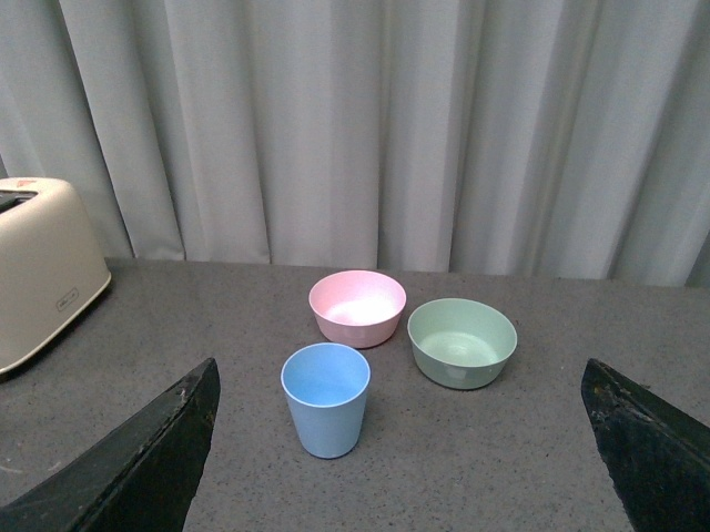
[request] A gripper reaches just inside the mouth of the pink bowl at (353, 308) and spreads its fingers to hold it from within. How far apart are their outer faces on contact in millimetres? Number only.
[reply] 116
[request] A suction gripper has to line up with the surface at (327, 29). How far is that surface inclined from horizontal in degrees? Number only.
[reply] 86
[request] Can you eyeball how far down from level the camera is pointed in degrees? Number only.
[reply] 30
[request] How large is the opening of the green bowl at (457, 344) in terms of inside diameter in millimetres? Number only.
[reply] 111
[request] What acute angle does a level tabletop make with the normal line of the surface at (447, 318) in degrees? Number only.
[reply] 22
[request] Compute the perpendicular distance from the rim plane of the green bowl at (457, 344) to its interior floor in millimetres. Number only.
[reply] 44
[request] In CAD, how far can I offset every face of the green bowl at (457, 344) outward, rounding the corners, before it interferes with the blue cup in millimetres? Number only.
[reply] 83
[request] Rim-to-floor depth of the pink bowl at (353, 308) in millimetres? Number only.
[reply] 42
